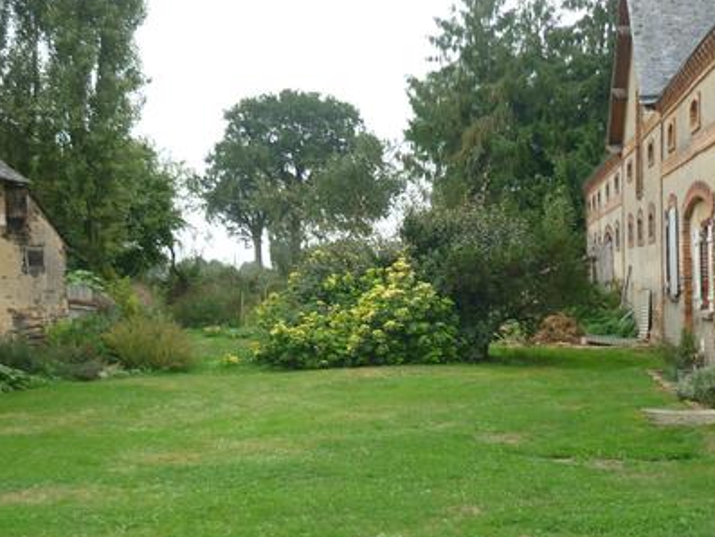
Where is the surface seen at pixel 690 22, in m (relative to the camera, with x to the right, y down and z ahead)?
(7.08, -5.20, 23.42)

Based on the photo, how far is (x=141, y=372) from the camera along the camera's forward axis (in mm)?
20029

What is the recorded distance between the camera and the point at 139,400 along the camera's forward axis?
49.4ft

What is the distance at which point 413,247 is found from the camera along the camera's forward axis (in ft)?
69.2

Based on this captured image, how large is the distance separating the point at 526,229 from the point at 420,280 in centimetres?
228

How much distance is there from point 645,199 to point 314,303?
8.25m

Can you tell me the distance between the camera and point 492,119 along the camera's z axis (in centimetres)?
4066

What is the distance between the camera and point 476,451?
34.2 feet

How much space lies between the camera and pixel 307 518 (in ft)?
25.2

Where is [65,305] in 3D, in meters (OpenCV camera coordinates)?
(-5.89, 0.75, 21.65)

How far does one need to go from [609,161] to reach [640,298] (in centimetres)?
683

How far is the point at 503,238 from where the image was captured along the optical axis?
2037 centimetres

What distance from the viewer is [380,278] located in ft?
69.3

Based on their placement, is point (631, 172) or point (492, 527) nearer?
point (492, 527)

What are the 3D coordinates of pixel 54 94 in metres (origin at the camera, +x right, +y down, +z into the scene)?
(-7.50, -4.29, 26.97)

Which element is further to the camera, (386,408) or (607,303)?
(607,303)

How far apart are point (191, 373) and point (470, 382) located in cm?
598

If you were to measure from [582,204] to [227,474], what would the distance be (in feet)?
104

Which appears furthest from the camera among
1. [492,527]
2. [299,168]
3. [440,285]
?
[299,168]

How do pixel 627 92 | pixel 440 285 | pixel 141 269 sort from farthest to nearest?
pixel 141 269 > pixel 627 92 > pixel 440 285

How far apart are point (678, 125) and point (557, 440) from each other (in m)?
10.4

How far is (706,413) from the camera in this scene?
1239 centimetres
